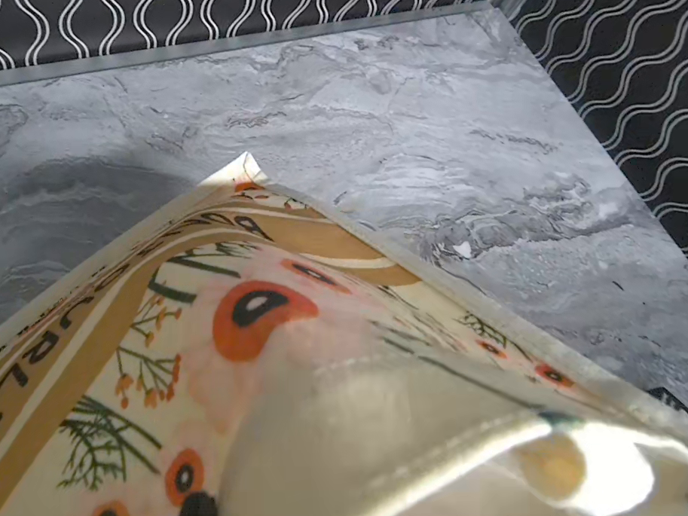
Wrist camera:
1. Tell me the distance from the viewpoint to point (514, 224).
0.641 metres
2. Please tell me the depth of point (629, 377) as seen from the camera.
0.608 metres
3. which is deeper point (227, 490) or point (657, 262)
point (657, 262)
4. What's the depth of point (581, 1) in this frame?
0.787 metres
5. Give an estimate of the distance between point (227, 490) and point (412, 22).
0.730 metres
6. Tell me which of point (412, 22) and point (548, 271) sits nearer to the lens.
point (548, 271)
7. How far is point (629, 377) to point (657, 262)?
0.164 metres
